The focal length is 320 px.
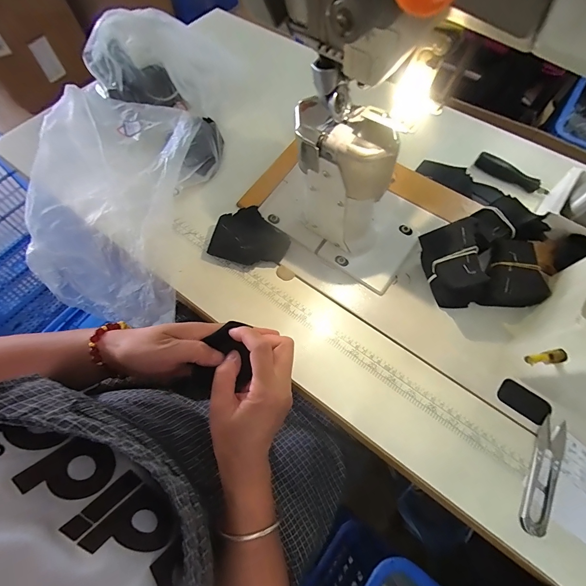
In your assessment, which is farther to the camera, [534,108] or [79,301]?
[534,108]

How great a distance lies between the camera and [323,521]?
0.459 metres

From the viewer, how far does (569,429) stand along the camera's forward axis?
13.38 inches

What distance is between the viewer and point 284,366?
12.30 inches

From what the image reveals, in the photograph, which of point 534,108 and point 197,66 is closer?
point 197,66

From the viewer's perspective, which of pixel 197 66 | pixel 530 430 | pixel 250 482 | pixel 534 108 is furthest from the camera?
pixel 534 108

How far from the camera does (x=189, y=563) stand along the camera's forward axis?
19.4cm

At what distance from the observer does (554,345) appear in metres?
0.298

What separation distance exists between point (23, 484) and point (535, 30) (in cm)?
36.4

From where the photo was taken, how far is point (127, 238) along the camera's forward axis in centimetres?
42.8

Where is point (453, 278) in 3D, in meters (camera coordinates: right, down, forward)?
(0.165, -0.014, 0.331)

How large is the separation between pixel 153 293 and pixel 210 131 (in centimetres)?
24.1

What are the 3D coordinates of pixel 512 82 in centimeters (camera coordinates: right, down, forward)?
(62.2, -59.7, 91.7)

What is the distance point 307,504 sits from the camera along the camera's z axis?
45.9 cm

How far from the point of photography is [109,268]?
0.457 meters

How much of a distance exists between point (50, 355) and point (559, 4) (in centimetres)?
43.5

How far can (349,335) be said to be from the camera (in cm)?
39.0

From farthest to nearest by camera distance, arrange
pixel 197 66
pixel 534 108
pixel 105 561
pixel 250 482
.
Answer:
1. pixel 534 108
2. pixel 197 66
3. pixel 250 482
4. pixel 105 561

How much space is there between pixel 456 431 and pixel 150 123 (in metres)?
0.557

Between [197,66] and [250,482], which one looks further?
[197,66]

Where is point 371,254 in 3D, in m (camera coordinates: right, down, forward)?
(0.101, -0.050, 0.416)

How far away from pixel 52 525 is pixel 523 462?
0.409 metres

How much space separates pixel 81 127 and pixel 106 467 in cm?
49.1
